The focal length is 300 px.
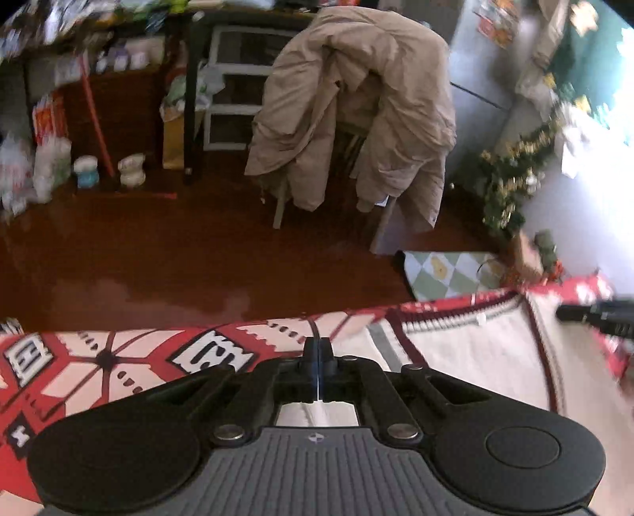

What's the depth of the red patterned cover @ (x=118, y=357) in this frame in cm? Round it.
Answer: 14 cm.
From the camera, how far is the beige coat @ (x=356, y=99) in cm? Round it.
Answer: 65 cm.
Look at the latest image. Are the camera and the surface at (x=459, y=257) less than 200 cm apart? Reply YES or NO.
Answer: YES.
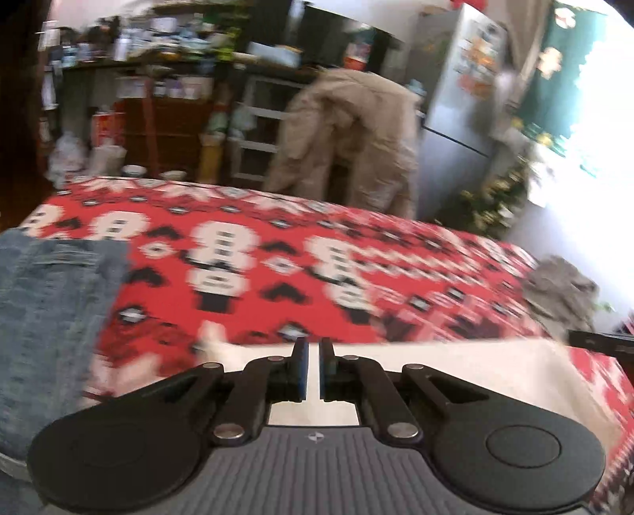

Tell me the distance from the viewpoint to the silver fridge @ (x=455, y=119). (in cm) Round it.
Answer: 131 cm.
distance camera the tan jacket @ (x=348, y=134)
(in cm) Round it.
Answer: 96 cm.
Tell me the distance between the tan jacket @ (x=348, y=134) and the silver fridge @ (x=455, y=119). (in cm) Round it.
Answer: 81 cm.
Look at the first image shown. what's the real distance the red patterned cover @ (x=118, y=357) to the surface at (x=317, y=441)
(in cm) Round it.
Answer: 14 cm.
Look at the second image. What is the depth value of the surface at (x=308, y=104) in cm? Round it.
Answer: 87 cm.
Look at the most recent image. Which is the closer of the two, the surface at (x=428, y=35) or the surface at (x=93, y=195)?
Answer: The surface at (x=93, y=195).
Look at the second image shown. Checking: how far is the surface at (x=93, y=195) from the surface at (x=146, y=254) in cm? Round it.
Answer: 18 cm.
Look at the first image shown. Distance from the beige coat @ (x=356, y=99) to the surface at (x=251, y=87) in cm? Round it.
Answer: 80 cm.
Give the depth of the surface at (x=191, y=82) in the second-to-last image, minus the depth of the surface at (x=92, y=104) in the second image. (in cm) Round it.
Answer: -48 cm.
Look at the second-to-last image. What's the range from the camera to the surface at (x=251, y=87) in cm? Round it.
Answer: 117 cm.
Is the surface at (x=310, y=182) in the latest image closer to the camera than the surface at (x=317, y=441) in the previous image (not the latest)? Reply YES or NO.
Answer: NO.
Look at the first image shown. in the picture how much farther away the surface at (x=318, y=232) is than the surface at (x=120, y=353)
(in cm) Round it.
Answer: 97 cm.
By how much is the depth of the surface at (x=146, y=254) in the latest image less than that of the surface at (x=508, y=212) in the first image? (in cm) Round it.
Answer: 94 cm.
